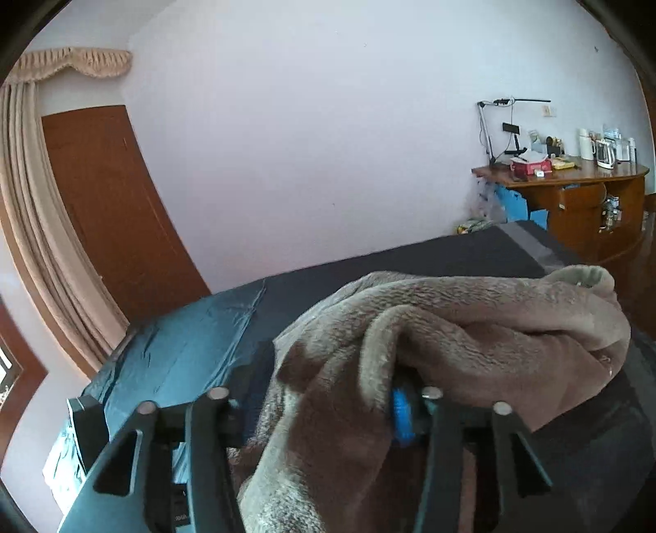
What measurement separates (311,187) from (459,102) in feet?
3.50

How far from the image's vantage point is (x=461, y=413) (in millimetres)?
67

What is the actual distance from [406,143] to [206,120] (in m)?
1.28

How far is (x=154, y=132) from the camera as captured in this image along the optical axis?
4.506ft

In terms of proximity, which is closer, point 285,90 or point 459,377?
point 459,377

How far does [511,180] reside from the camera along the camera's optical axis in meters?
0.98

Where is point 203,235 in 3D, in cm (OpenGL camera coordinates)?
(-97.2, 37.2, -185.9)

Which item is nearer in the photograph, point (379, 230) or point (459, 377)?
point (459, 377)

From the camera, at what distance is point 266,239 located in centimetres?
177.1

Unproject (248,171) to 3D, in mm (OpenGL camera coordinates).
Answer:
(-493, 719, -1503)

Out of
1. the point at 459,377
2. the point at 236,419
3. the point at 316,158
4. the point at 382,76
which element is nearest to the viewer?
the point at 236,419

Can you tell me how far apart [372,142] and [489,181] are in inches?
29.92

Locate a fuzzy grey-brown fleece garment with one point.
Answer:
(451, 328)

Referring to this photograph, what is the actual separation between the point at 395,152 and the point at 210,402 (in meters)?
1.51

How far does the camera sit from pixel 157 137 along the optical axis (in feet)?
4.59

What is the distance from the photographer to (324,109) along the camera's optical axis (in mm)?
1202

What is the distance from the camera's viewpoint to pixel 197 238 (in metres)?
1.90

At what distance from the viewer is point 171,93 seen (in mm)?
1181
